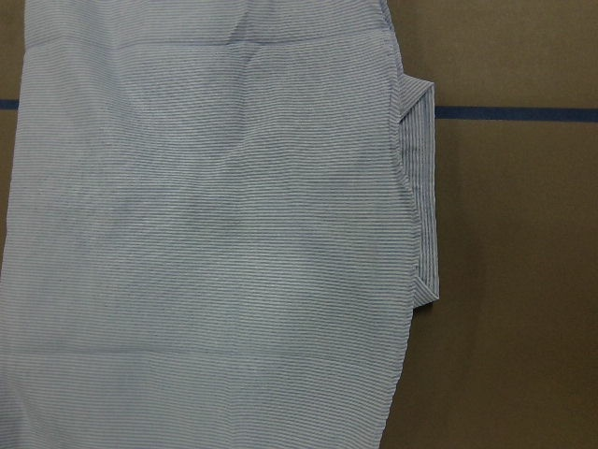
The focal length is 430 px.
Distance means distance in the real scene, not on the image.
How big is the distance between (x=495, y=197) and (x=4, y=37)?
483mm

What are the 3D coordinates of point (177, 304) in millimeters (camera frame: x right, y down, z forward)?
(-100, 67, 354)

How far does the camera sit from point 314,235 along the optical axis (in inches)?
13.23

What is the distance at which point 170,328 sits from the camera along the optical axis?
0.352m

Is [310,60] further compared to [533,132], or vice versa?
[310,60]

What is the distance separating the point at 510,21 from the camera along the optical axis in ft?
1.081

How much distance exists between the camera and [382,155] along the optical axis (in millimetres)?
331

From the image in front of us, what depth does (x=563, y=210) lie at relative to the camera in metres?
0.309

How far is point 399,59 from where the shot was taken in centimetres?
32.4

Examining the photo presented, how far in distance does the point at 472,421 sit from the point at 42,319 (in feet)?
1.166

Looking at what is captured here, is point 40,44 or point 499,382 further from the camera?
point 40,44

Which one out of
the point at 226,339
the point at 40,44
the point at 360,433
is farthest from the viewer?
the point at 40,44

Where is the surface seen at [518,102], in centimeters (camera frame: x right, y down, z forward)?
(16.3, -9.0, 32.3)

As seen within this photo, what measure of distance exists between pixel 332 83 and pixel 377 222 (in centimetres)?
11.8

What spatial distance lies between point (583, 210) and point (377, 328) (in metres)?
0.169

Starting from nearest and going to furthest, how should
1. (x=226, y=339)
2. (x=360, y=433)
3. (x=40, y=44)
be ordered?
(x=360, y=433)
(x=226, y=339)
(x=40, y=44)

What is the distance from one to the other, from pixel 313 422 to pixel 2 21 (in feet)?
1.576

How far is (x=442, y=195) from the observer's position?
12.94 inches

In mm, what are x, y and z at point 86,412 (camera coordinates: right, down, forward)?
(-176, 155, 354)

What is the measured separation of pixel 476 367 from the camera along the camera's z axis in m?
0.312

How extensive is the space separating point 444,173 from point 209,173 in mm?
188

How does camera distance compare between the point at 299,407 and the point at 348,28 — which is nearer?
the point at 299,407

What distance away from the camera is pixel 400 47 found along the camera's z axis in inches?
13.60
